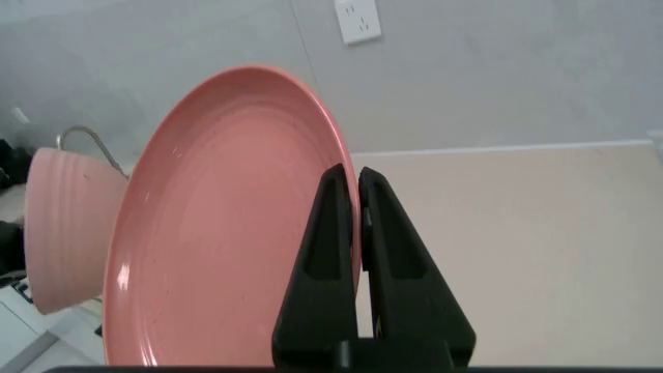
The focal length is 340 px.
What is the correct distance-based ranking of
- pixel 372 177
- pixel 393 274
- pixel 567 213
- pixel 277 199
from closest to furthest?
1. pixel 393 274
2. pixel 372 177
3. pixel 277 199
4. pixel 567 213

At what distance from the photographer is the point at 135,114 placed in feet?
3.864

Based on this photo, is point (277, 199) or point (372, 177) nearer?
point (372, 177)

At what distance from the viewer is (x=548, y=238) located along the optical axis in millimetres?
459

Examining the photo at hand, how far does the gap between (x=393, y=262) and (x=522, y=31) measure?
616 mm

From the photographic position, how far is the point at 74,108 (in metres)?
1.330

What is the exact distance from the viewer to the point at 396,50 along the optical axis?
654 mm

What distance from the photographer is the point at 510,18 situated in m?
0.543

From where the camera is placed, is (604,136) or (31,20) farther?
(31,20)

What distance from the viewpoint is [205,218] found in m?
0.181

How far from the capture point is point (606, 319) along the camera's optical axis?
35.0 centimetres

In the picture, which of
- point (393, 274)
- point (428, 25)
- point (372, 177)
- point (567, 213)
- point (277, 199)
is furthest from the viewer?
point (428, 25)

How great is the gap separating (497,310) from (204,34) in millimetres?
852

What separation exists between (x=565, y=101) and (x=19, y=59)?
176.9cm

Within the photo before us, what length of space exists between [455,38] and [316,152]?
56.8 centimetres

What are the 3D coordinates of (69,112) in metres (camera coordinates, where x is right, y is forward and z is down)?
(-1.044, 1.369, -0.302)

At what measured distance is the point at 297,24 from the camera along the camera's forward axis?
71.1 cm

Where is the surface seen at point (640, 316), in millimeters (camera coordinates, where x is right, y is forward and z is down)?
(322, 343, 133)

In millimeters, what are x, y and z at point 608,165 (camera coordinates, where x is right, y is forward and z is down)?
(458, 543, -35)

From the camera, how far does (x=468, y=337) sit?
0.219 ft

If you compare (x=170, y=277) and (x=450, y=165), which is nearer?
(x=170, y=277)

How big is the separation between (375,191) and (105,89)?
1.349 metres

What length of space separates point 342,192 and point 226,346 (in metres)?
0.103
